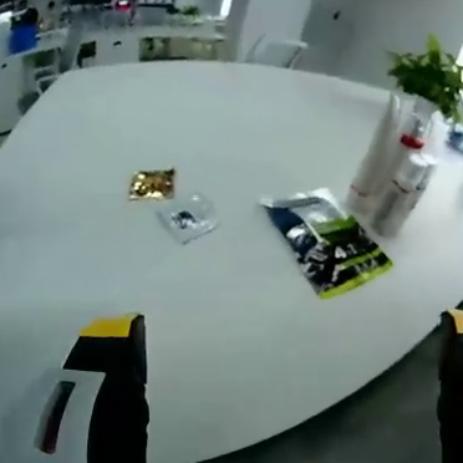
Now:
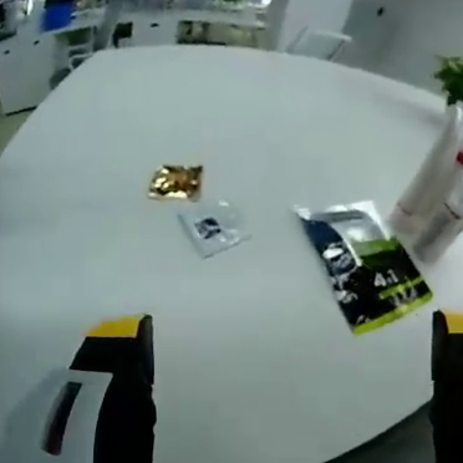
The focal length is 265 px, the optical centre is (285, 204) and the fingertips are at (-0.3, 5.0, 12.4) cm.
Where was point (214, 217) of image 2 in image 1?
[187, 210]
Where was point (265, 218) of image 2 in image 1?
[234, 208]
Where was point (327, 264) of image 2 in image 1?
[291, 242]
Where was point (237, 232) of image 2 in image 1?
[209, 222]
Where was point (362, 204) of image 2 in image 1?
[320, 191]
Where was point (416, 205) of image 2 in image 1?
[368, 186]
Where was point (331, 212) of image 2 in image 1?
[292, 199]
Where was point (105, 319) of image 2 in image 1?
[97, 318]
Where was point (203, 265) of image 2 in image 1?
[180, 251]
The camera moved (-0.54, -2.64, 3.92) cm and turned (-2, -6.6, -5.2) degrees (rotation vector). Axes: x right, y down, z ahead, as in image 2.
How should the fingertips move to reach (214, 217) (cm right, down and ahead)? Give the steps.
Same point in image 1: (187, 210)
Lens distortion: small
With the camera's turn undone = (187, 210) rotated by (2, 6.6, 5.2) degrees = (221, 193)
Disparity in y = 193 − 217 = -24 px
Pixels from centre = 193 − 204 = -11 px
Depth = (focal length × move down − pixels from centre × move ahead) ÷ disparity = (265 × (-2.64) − (-11) × 3.92) ÷ (-24) = (-699.6 − (-43.12)) ÷ (-24) = -656.48 ÷ (-24) = 27.4 cm
Right of the camera ≈ -7.6 cm
Down from the camera ≈ 1.4 cm
Offset = (right, down, depth) − fingertips = (-7.6, 1.4, 27.4) − (-0.3, 5.0, 12.4) = (-7.3, -3.6, 15.0) cm
Would the fingertips close on that exact spot? no
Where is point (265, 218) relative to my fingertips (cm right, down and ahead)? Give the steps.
Same point in image 1: (234, 208)
Lens distortion: small
With the camera's turn undone = (234, 208) rotated by (2, 6.6, 5.2) degrees = (265, 196)
Disparity in y = 196 − 218 = -22 px
Pixels from centre = 196 − 204 = -8 px
Depth = (focal length × move down − pixels from centre × move ahead) ÷ disparity = (265 × (-2.64) − (-8) × 3.92) ÷ (-22) = (-699.6 − (-31.36)) ÷ (-22) = -668.24 ÷ (-22) = 30.4 cm
Right of the camera = (x − centre x) × depth ÷ focal length = (265 − 285) × 30.4 ÷ 265 = -2.3 cm
Down from the camera = (y − centre y) × depth ÷ focal length = (218 − 204) × 30.4 ÷ 265 = 1.6 cm
Offset = (right, down, depth) − fingertips = (-2.3, 1.6, 30.4) − (-0.3, 5.0, 12.4) = (-2.0, -3.4, 18.0) cm
Would the fingertips close on that exact spot? no
